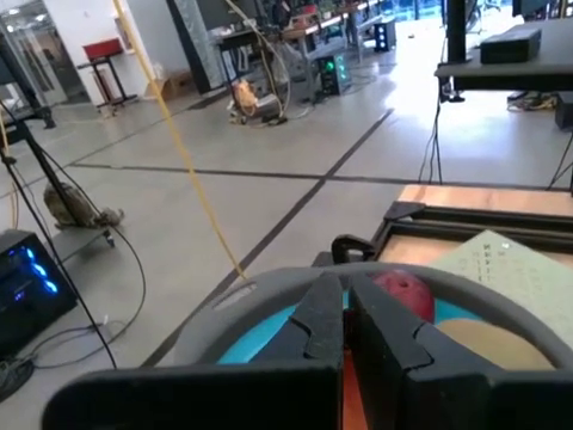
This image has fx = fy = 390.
Camera-to-point at (32, 275) range? Use meters. Reply in plain English.

I'd estimate 2.1 meters.

In this picture, how far from the camera is the point at (306, 61)? Use meters. Reply in plain English.

I'd estimate 4.6 meters.

From where this photo was taken, how far away is the point at (338, 177)? Use meters. Reply in plain English.

Maybe 2.9 meters.

What's the distance from my viewpoint to the point at (322, 183)? Use meters. Reply in plain English.

Around 2.8 meters.

Tell me the distance between the point at (338, 177) and the point at (306, 61). Use meters. Reply in plain English.

Best guess: 2.4 meters.

What's nearer the camera in this picture, the point at (171, 102) or the point at (34, 303)? Reply in plain English.

The point at (34, 303) is in front.

Can you estimate how far the point at (171, 102) is from the point at (32, 275)? Use meters. Reply in plain English.

approx 5.0 meters

